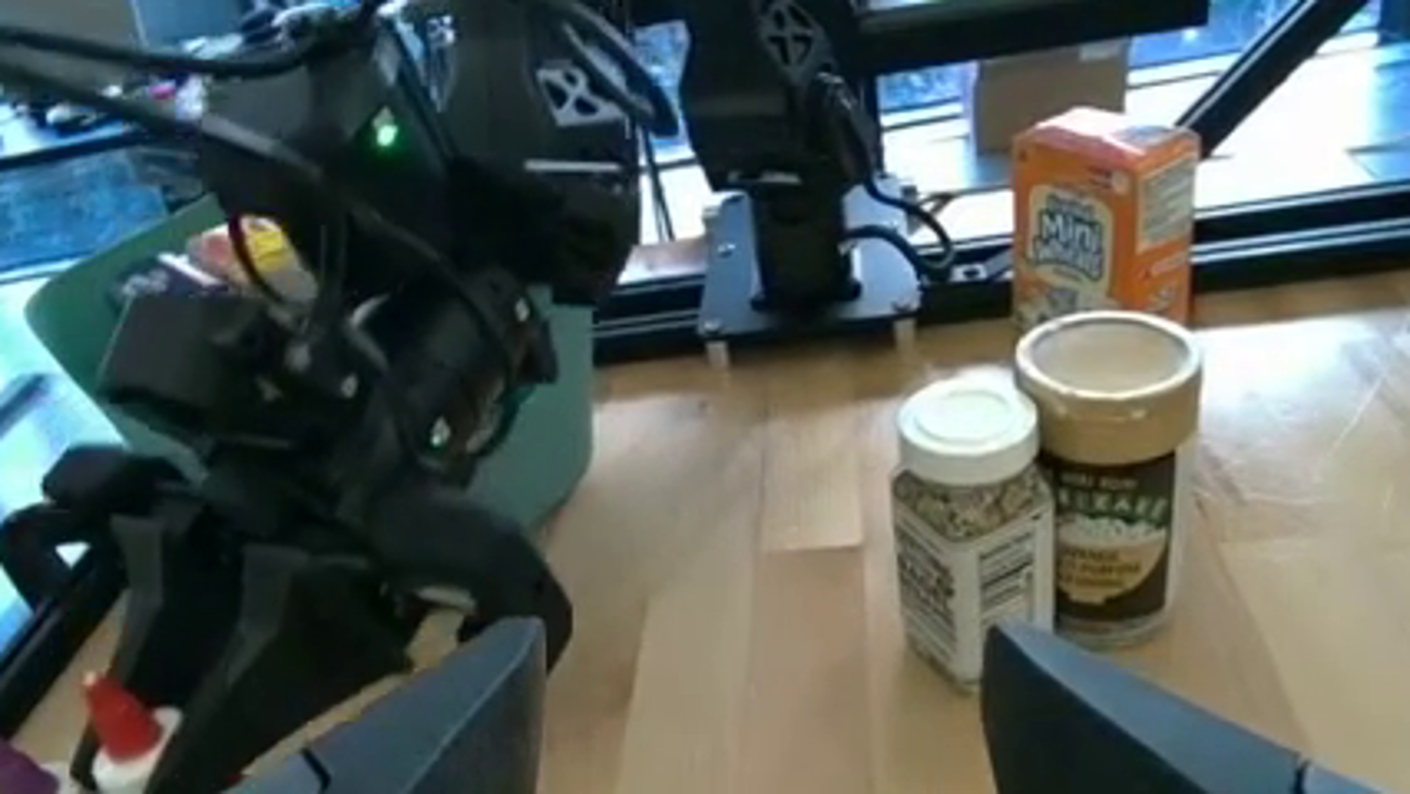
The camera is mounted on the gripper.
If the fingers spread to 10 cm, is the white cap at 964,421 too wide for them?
no
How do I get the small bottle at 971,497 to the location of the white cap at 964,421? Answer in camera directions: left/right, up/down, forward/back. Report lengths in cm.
0.2 to the left, 2.5 up, 0.1 forward
